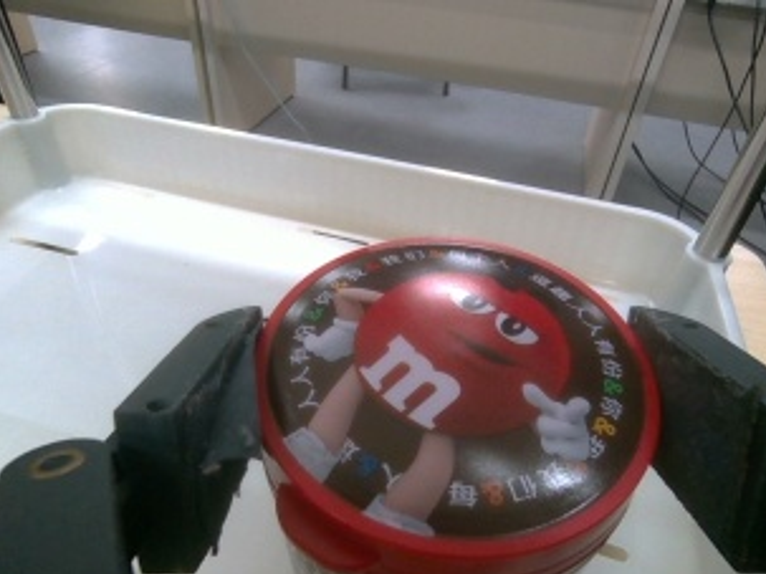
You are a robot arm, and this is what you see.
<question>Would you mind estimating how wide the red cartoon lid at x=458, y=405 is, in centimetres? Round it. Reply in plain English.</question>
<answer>The physical width of the red cartoon lid at x=458, y=405 comes out to 6 cm.</answer>
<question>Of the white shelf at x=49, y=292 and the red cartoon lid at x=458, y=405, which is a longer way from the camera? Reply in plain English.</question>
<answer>Out of the white shelf at x=49, y=292 and the red cartoon lid at x=458, y=405, the one further from the camera is the white shelf.</answer>
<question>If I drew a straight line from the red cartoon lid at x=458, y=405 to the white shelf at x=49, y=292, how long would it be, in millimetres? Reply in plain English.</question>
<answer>The segment joining the red cartoon lid at x=458, y=405 and the white shelf at x=49, y=292 has a length of 210 mm.</answer>
